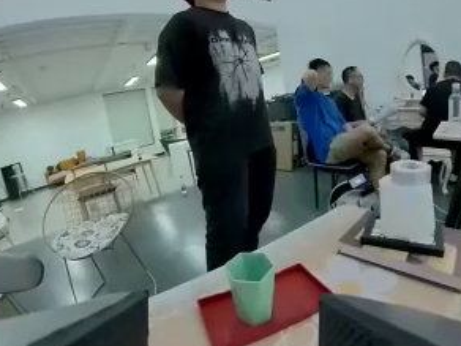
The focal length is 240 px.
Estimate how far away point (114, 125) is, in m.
4.916
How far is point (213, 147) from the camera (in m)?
0.840
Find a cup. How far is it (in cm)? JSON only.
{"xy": [251, 286], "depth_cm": 28.4}
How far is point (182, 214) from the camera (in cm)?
240.1
